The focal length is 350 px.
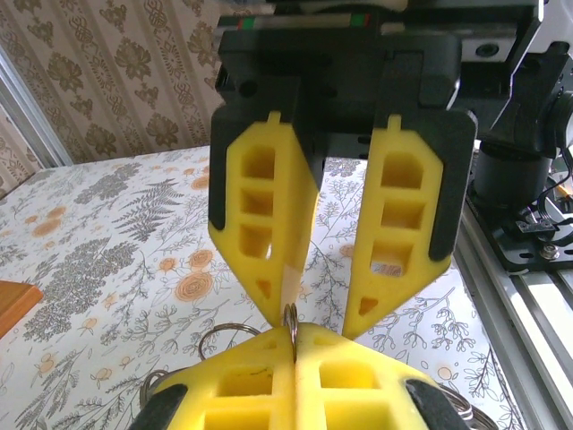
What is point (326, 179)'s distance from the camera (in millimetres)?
474

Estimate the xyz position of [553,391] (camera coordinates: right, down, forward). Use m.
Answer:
(0.169, 0.112, 0.221)

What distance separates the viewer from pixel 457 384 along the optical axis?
233mm

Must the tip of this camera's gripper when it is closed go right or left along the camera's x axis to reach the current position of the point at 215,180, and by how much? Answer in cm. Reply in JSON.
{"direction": "left", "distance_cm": 2.5}

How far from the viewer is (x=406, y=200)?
0.304 ft

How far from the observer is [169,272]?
380 mm

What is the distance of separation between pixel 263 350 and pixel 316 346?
12mm

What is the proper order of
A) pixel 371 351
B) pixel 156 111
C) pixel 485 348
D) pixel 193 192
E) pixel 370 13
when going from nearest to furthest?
pixel 371 351 → pixel 370 13 → pixel 485 348 → pixel 193 192 → pixel 156 111

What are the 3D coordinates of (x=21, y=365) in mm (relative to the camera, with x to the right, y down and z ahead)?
(-242, 136, 313)

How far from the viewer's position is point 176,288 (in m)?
0.358

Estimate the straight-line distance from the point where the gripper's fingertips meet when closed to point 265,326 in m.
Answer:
0.216

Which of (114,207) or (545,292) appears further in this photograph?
(114,207)

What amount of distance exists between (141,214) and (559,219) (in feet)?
1.605

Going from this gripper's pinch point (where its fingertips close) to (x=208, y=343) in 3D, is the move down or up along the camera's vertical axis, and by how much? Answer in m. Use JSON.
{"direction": "down", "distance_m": 0.075}

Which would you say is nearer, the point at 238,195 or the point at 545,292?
the point at 238,195

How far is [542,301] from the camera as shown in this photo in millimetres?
272

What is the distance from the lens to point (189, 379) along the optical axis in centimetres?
6.6

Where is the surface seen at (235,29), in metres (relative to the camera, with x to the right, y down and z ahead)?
(-0.017, -0.059, 0.110)

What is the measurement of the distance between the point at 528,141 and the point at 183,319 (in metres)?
0.335

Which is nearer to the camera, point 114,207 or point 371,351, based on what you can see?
point 371,351

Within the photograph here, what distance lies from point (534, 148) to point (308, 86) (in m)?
0.259

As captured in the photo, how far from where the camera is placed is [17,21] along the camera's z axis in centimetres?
59.5

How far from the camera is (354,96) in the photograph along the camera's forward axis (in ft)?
0.374

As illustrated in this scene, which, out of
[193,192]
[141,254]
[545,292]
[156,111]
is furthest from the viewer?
[156,111]

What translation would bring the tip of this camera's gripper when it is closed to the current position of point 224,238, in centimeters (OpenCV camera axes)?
(-2.2, -2.7, 1.4)

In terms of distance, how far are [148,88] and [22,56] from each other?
23.1 centimetres

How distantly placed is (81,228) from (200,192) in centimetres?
17.2
